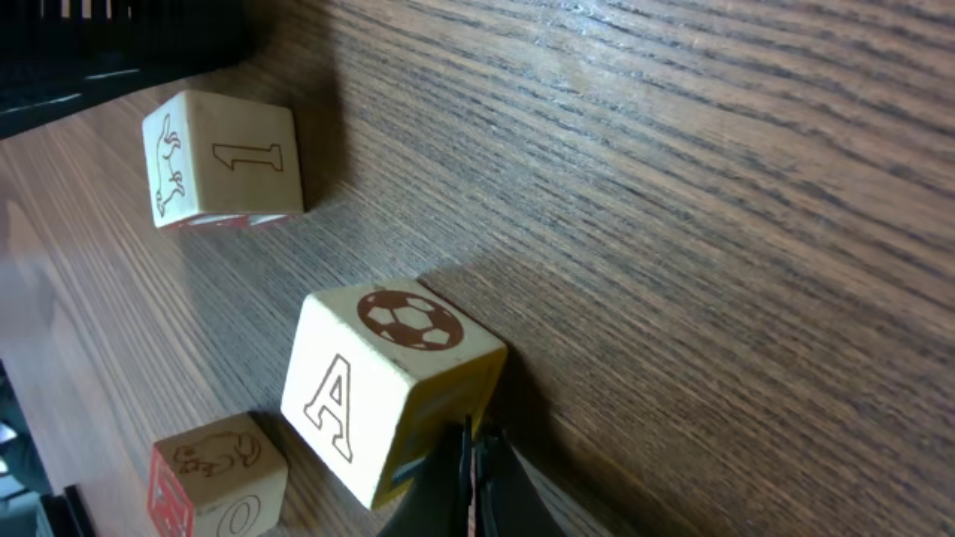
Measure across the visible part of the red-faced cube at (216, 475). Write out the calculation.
Actual size ≈ 4.1 cm
Endpoints: (151, 475), (287, 475)
Size in pixels = 287 - 151 = 136 px
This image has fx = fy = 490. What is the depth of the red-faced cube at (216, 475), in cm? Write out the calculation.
Depth = focal length × actual size / size in pixels = 490 × 4.1 / 136 = 14.8 cm
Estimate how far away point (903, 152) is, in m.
0.061
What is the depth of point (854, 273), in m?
0.065
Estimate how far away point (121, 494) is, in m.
0.274
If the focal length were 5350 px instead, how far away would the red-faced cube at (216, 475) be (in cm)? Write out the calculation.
Depth = focal length × actual size / size in pixels = 5350 × 4.1 / 136 = 161.3 cm
